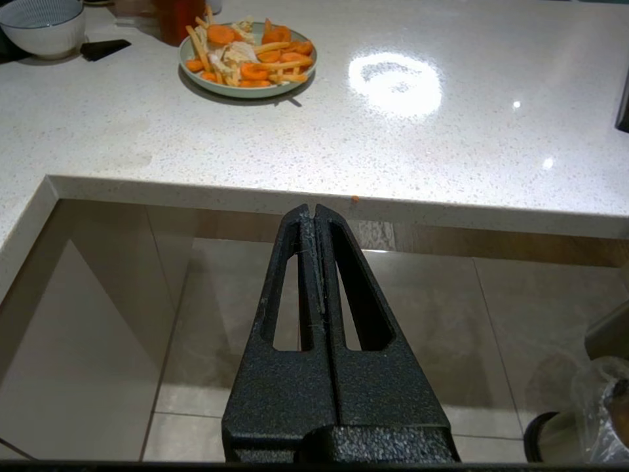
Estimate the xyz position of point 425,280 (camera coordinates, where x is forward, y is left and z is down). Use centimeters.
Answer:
(149.4, -37.0, 14.9)

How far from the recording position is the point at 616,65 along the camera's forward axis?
2.419ft

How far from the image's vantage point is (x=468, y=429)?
3.867 ft

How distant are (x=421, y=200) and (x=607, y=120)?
0.341 m

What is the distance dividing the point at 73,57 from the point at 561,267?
162.0 cm

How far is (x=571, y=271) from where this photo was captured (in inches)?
62.61

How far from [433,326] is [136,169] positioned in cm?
113.3

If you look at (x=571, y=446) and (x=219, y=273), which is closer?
(x=571, y=446)

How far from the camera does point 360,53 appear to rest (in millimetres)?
695

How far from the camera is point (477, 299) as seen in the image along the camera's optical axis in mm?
1465

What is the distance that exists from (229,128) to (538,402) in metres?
1.193

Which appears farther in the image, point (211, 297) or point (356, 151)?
point (211, 297)

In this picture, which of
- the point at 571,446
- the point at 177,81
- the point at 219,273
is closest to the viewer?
the point at 177,81

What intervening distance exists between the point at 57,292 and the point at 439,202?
467 millimetres

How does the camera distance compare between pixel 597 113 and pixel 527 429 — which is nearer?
pixel 597 113

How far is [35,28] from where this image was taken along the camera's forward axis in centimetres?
53.4

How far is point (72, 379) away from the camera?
1.897ft

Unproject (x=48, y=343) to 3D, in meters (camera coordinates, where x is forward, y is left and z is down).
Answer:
(0.500, 0.329, 0.133)

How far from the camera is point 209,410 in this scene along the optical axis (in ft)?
3.692

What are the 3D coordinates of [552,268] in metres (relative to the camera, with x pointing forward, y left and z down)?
(1.590, -0.829, 0.114)

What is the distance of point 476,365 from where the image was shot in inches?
51.37

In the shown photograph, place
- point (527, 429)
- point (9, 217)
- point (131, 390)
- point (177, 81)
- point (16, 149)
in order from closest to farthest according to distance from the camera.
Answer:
point (9, 217)
point (16, 149)
point (177, 81)
point (131, 390)
point (527, 429)

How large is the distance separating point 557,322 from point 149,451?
128.0 cm
